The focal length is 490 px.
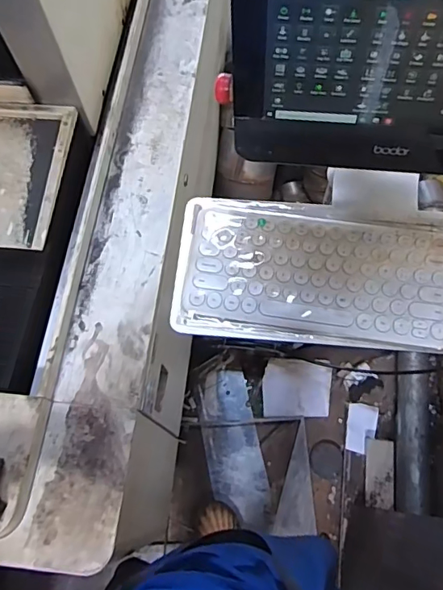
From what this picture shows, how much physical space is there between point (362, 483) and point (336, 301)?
1.156 metres

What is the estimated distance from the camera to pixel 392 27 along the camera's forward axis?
0.385m

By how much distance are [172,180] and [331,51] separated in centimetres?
62.7

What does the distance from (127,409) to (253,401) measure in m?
0.850

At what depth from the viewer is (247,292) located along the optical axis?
53.2 cm

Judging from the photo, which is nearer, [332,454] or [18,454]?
[18,454]

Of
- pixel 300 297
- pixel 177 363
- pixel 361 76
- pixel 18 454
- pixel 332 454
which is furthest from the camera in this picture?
pixel 332 454

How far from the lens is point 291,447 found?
1.555 m

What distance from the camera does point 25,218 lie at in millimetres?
898

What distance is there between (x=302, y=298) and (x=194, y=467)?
1175 mm

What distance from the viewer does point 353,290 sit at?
524 millimetres

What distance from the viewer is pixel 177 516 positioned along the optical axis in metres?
1.498

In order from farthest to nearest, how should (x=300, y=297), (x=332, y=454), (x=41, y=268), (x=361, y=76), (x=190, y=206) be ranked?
(x=332, y=454), (x=41, y=268), (x=190, y=206), (x=300, y=297), (x=361, y=76)

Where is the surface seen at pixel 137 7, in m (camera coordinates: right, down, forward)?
(-0.209, -0.715, 1.180)

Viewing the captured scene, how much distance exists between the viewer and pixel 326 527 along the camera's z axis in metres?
1.471

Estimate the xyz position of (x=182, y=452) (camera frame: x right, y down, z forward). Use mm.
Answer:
(-122, 497, 1582)

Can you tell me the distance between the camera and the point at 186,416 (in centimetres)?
162.6

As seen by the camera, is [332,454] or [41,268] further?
[332,454]

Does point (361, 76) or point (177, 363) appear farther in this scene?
point (177, 363)

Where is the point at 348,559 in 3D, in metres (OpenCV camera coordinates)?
(0.364, 0.753, 1.434)

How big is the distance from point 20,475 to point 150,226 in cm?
48.6

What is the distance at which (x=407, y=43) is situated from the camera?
39.5 centimetres

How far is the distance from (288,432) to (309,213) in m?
1.139
